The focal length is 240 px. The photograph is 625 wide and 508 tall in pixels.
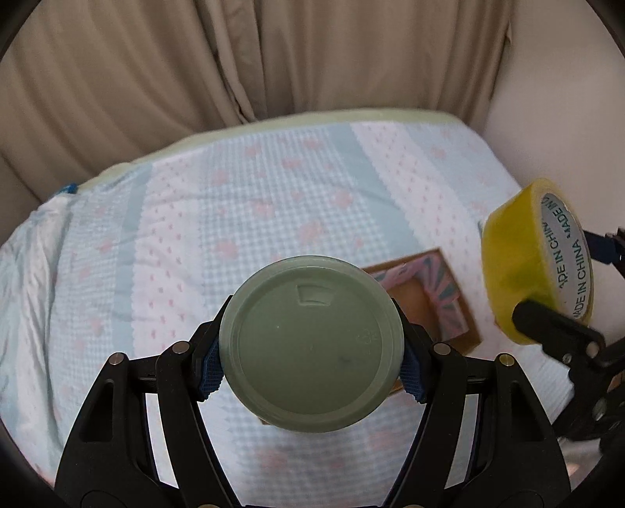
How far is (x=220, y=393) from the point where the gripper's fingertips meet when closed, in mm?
309

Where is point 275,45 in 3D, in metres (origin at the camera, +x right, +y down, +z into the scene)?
(-0.103, -0.570, 0.507)

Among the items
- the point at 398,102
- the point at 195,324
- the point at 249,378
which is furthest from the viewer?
the point at 398,102

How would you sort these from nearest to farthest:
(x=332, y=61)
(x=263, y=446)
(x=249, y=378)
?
(x=249, y=378), (x=263, y=446), (x=332, y=61)

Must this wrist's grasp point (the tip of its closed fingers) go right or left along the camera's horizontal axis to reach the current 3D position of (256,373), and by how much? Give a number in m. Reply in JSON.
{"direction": "left", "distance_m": 0.019}

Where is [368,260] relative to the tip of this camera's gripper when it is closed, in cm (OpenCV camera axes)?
(10.9, -0.2, 31.6)

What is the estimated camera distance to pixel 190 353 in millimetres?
70

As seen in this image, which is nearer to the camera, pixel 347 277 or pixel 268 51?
pixel 347 277

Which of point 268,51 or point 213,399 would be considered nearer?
point 213,399

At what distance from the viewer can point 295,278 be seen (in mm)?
87

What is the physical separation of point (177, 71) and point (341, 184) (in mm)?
578

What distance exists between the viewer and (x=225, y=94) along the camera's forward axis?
0.563 metres

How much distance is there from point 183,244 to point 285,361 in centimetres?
46.0

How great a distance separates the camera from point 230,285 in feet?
1.351

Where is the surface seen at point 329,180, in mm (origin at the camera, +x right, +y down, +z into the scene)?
(45, -150, 555)

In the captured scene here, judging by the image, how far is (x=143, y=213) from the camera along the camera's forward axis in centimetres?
49.9

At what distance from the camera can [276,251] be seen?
0.452m

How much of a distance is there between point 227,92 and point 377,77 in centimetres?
45.9

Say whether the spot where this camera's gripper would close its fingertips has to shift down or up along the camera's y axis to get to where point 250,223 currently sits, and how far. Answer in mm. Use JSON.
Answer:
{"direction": "up", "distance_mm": 77}

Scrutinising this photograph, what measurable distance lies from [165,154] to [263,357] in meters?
0.781

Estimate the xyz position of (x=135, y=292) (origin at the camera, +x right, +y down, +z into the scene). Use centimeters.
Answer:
(-36.5, 10.1, 39.0)

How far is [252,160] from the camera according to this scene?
0.591 m

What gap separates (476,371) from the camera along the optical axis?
0.059m

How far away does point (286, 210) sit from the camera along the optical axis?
50.3cm

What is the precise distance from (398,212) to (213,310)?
0.431m

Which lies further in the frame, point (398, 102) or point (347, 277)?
point (398, 102)

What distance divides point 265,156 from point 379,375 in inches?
24.08
